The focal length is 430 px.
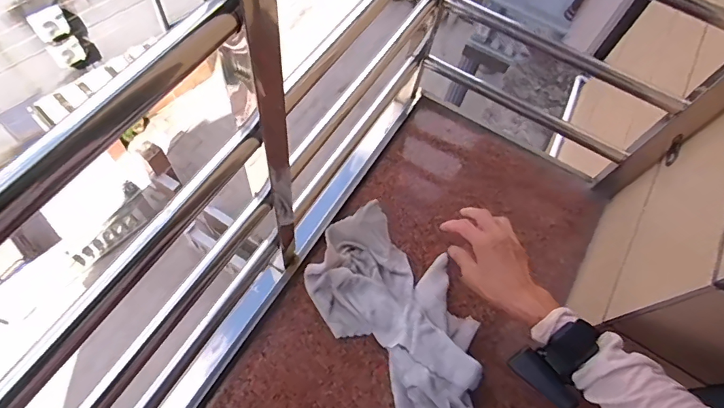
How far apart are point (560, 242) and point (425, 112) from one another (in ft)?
0.958

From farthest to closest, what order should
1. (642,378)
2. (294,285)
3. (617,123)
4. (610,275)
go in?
(617,123), (294,285), (610,275), (642,378)

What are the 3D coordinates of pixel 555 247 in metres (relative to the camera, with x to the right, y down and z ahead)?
(0.281, 0.064, 0.644)

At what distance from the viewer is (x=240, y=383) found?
531mm

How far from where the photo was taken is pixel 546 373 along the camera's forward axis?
0.435 metres

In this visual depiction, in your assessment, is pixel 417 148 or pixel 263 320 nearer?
pixel 263 320

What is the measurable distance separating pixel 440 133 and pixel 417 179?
0.095 m

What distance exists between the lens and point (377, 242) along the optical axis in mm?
612

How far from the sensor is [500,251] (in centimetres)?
48.2

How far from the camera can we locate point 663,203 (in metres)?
0.591

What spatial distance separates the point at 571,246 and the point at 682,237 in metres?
0.129

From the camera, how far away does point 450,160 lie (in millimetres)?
710

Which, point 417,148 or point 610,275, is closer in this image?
point 610,275

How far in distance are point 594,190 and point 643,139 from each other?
0.359 feet

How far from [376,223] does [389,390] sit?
0.720ft

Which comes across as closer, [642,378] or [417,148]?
[642,378]

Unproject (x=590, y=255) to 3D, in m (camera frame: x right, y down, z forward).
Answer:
(0.313, 0.071, 0.612)

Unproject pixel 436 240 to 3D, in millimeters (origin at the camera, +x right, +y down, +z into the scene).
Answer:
(108, 54, 641)

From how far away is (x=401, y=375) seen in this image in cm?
53.0

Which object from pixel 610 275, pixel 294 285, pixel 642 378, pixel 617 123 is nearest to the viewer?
pixel 642 378

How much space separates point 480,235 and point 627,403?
0.671 feet

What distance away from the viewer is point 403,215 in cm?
65.4

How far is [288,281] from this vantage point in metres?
0.597
